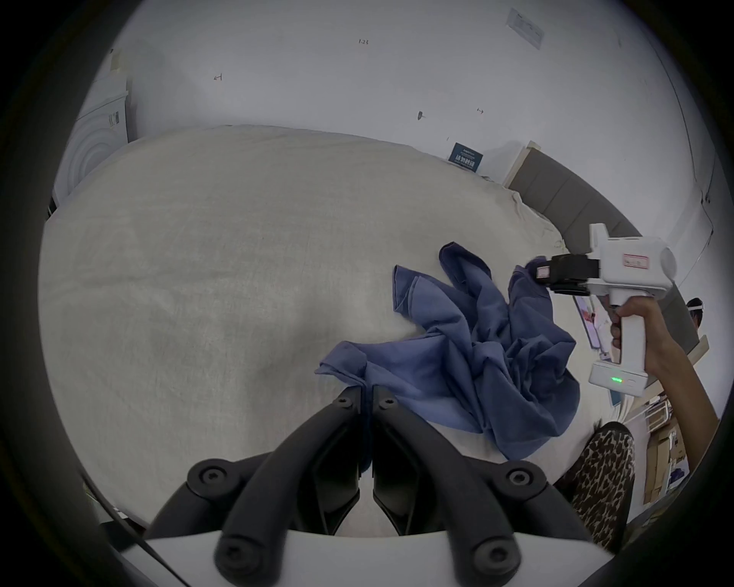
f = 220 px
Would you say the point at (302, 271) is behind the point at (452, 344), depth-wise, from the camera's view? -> Yes.
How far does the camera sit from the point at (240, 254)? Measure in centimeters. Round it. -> 23 centimeters.
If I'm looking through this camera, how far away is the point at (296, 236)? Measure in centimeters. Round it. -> 27 centimeters.
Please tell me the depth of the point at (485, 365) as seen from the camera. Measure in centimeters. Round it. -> 19 centimeters.
